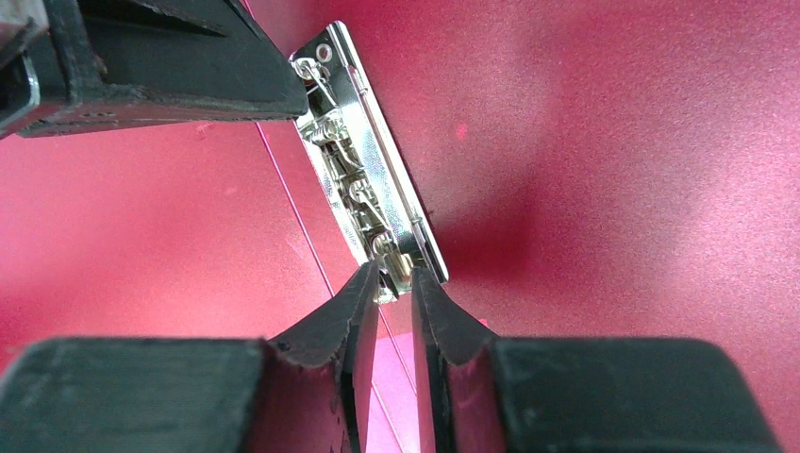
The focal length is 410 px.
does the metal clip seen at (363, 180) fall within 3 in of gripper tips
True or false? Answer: true
